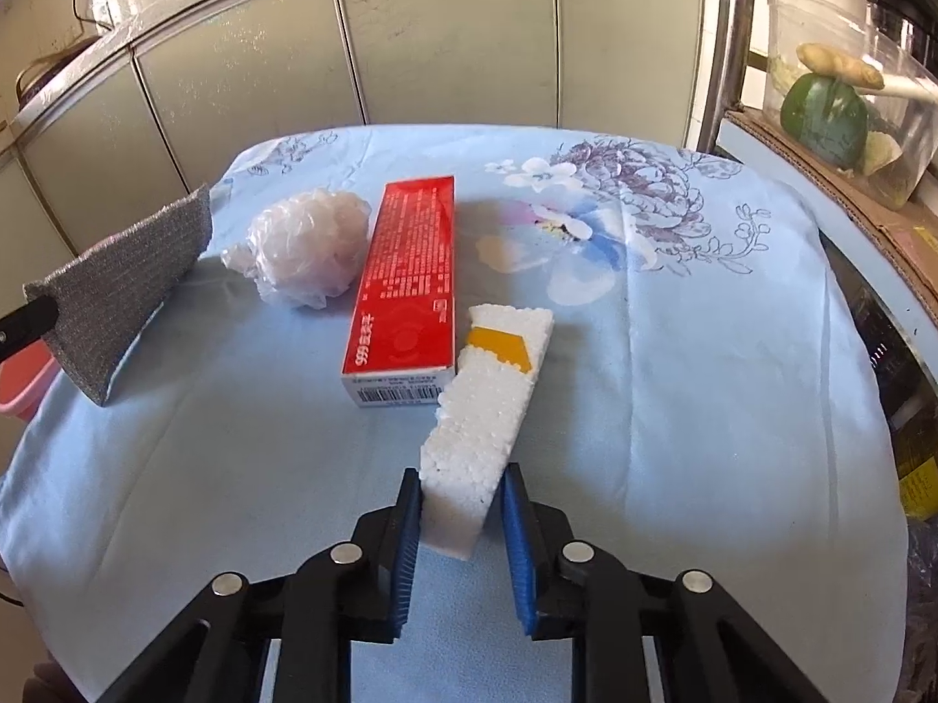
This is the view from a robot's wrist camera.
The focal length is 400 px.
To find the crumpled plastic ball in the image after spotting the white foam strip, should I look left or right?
left
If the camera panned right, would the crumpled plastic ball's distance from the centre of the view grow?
yes
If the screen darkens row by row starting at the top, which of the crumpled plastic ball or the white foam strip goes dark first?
the crumpled plastic ball
